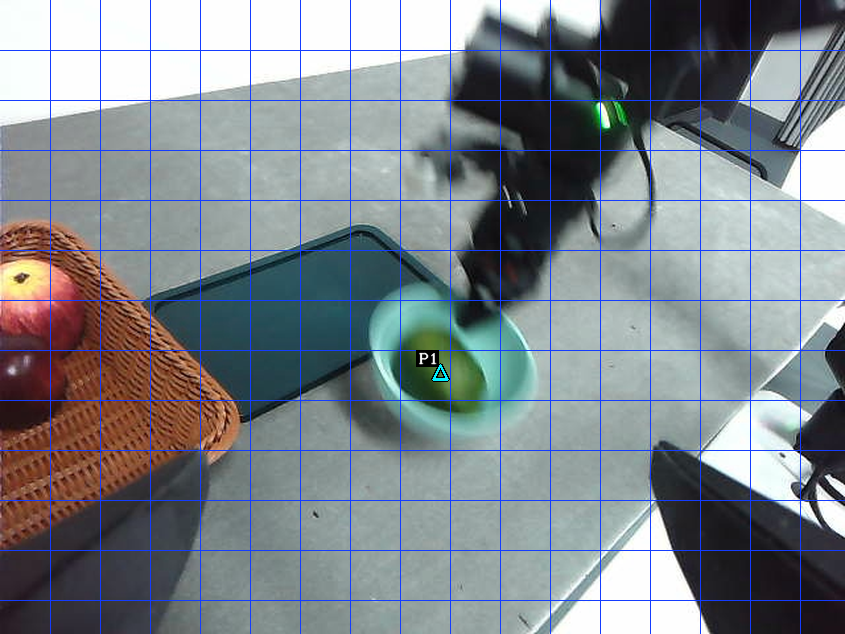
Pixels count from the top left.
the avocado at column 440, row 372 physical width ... 76 millimetres
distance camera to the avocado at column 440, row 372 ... 458 millimetres
